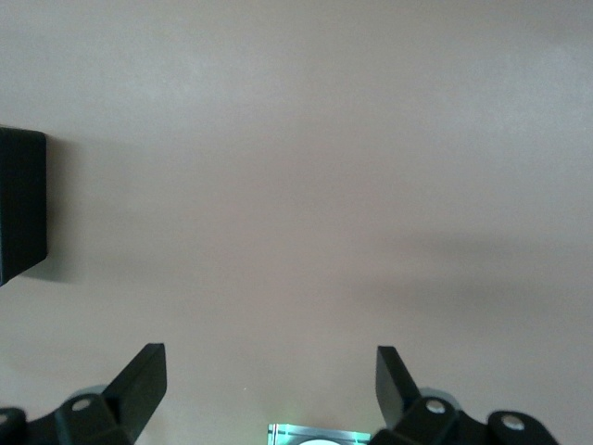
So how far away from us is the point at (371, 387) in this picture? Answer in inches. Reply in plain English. About 25.3 inches.
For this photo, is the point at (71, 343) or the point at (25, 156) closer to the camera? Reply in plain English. The point at (25, 156) is the nearer one.
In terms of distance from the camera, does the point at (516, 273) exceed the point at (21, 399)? No
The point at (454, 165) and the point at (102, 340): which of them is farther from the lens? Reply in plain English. The point at (102, 340) lies farther out.
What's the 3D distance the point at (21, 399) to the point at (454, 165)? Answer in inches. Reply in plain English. Around 35.3 inches.
